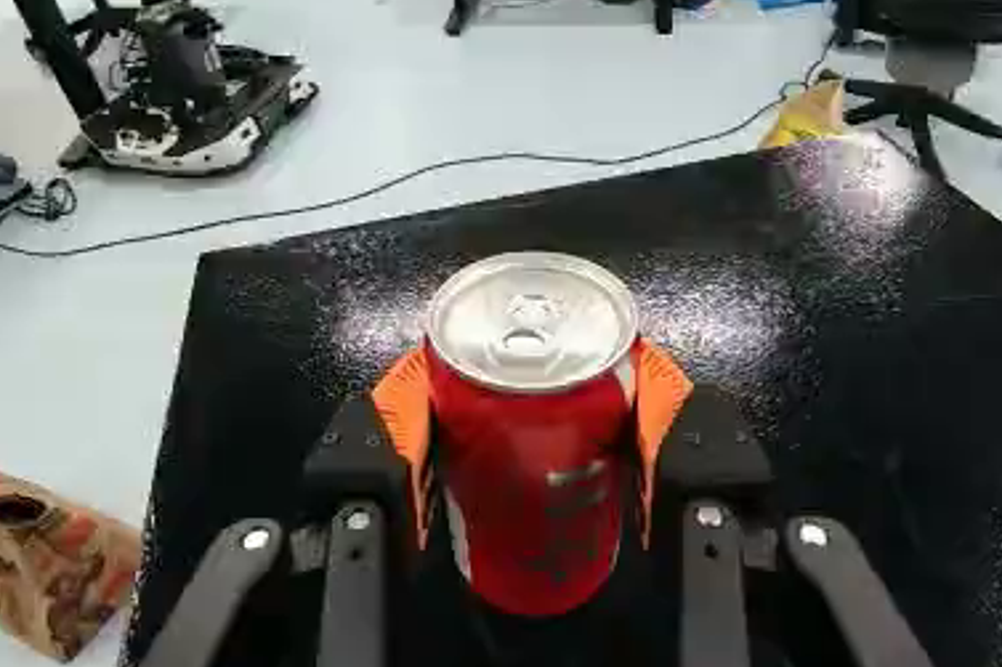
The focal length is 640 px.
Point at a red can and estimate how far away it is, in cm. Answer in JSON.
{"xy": [530, 330], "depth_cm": 16.9}
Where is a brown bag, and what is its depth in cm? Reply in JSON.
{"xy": [43, 564], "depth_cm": 82.8}
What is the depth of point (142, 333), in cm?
142.4
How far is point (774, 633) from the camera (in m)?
0.119
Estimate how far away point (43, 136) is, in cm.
214.7
